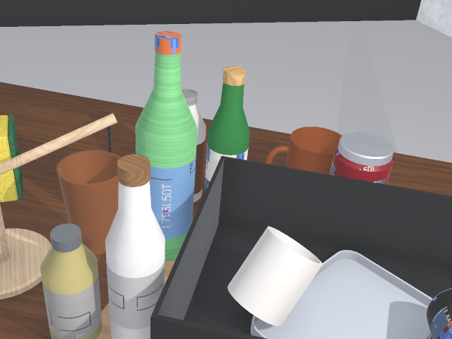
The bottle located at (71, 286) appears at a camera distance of 0.519 meters.
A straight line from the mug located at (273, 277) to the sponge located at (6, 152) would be 0.360 meters long.
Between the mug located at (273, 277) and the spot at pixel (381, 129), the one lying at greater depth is the spot at pixel (381, 129).
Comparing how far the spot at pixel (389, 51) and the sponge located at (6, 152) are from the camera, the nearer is the sponge located at (6, 152).
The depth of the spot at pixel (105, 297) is 0.635 meters.
